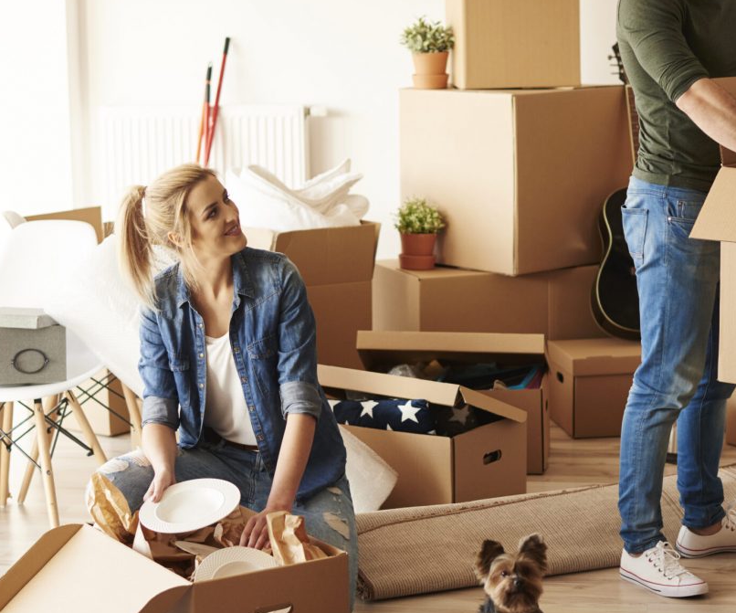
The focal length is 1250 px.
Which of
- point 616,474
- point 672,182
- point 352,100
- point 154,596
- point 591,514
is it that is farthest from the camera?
point 352,100

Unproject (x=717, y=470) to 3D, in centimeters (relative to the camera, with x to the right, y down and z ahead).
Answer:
(74, 35, 266)

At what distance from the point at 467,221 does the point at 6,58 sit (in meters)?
2.12

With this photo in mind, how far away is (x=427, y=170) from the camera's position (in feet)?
13.3

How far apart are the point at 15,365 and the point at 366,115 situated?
2.25 meters

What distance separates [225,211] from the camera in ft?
7.95

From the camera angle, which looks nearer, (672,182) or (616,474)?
(672,182)

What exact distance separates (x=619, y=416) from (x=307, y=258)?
1.03 metres

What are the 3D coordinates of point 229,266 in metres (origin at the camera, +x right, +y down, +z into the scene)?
(-0.27, -0.08, 2.47)

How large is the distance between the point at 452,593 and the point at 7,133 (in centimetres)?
315

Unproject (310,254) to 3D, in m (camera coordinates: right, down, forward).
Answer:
(-0.16, -0.15, 3.61)

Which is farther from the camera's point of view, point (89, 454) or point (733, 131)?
point (89, 454)

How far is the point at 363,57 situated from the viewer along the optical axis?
4763 mm

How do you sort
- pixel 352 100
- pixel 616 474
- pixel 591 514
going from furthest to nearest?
1. pixel 352 100
2. pixel 616 474
3. pixel 591 514

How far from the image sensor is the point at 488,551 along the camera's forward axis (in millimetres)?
2039

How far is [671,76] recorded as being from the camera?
2.20 meters

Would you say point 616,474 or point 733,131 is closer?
point 733,131

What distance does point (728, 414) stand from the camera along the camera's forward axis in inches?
140

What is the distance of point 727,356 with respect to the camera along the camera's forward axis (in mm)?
2322

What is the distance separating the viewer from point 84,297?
118 inches

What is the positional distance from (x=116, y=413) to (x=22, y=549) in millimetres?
763

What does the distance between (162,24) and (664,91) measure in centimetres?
298

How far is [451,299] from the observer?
152 inches
